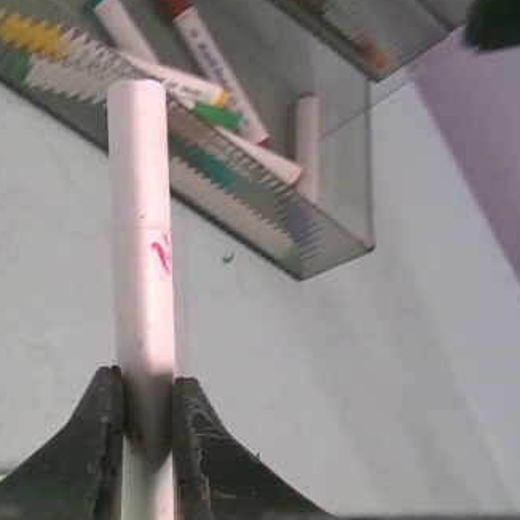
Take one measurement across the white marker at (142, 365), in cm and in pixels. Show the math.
Actual size: about 1.1 cm
Edges: (121, 366), (175, 364)
Size in pixels = sqrt((175 - 121)^2 + (366 - 364)^2) = 54 px
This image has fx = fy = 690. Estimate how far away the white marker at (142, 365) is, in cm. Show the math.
Distance from the camera = focal length * actual size / size in pixels = 690 * 1.1 / 54 = 14.1 cm
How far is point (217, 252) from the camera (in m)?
0.359
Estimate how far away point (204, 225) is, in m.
0.361
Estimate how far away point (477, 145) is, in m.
0.649
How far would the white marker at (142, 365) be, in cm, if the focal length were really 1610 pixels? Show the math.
Distance from the camera = focal length * actual size / size in pixels = 1610 * 1.1 / 54 = 32.8 cm
